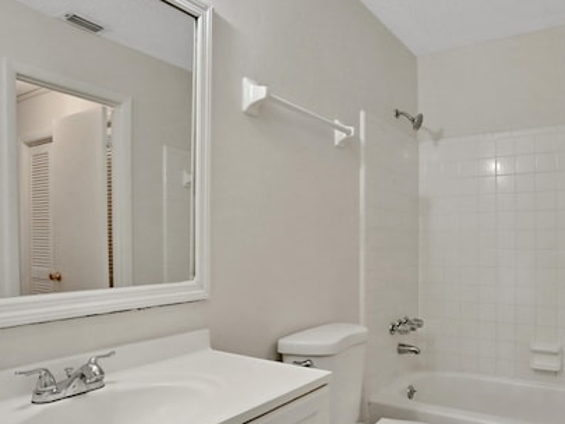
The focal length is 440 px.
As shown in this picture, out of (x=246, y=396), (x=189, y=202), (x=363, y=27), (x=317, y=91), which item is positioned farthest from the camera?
(x=363, y=27)

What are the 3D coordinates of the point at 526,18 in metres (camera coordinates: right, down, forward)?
(1.36, -1.07, 2.39)

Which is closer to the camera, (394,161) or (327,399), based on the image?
(327,399)

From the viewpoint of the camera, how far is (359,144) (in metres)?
2.25

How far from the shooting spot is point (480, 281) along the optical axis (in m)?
2.59

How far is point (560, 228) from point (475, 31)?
1255 millimetres

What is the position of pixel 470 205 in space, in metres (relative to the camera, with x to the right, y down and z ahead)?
(1.19, -0.04, 2.67)

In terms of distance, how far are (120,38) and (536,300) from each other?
7.92 feet

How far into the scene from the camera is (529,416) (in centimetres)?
228

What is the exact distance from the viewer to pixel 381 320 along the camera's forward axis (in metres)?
2.32

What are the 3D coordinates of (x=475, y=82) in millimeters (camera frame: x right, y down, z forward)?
(1214, -810, 2713)

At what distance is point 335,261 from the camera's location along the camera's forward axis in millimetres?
2036

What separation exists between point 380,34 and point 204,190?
63.7 inches

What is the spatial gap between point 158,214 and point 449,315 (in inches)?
80.6

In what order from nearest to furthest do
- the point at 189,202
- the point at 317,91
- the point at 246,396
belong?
the point at 246,396, the point at 189,202, the point at 317,91

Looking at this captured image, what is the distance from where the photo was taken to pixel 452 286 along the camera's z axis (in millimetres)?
2688

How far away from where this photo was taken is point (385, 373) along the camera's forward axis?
7.61ft

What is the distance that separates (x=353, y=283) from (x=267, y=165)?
810 millimetres

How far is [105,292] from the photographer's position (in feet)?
3.95

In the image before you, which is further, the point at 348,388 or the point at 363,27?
the point at 363,27

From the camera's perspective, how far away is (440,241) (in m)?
2.76

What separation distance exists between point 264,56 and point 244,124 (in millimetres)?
298

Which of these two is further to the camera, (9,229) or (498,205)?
(498,205)
